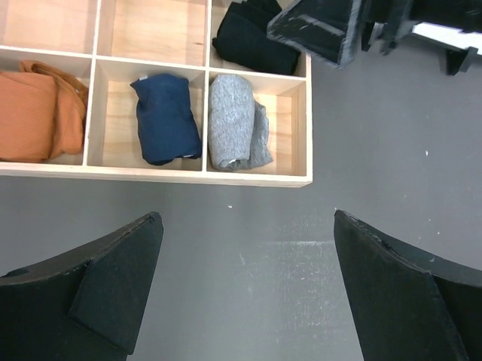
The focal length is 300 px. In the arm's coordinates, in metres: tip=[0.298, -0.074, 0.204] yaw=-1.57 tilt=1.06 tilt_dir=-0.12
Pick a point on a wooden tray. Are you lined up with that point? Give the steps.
Wooden tray: pixel (109, 43)
Where the gripper would land, going straight down: (215, 226)
Error right in the picture ≈ -0.124 m
Error up in the picture ≈ 0.204 m
Picture right, in the arm's axes = (cos(yaw), sin(yaw)) = (cos(-1.57), sin(-1.57)) = (0.001, -1.000)
Picture up, in the arm's axes = (-sin(yaw), cos(yaw)) = (1.000, 0.001)
Move = error right · picture right + error up · picture up = -0.124 · (0.001, -1.000) + 0.204 · (1.000, 0.001) = (0.204, 0.124) m
New position = tip + move = (0.298, -0.074) + (0.204, 0.124) = (0.502, 0.050) m
Length of the move = √(0.204² + 0.124²) = 0.239 m
Lined up (within 0.02 m)? 0.239 ≥ 0.02, so no
